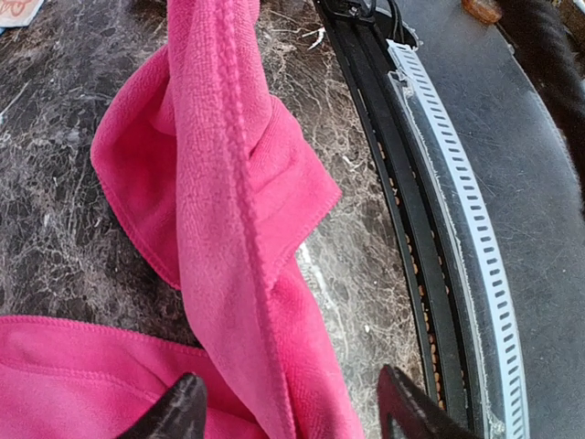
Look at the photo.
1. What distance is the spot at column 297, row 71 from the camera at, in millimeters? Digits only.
277
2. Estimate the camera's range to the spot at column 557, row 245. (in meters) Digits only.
0.298
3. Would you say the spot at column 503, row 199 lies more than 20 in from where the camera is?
No.
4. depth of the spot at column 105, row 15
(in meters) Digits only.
0.251
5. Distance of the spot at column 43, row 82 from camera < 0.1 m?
No.
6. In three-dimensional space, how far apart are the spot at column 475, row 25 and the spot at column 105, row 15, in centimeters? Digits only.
68.2
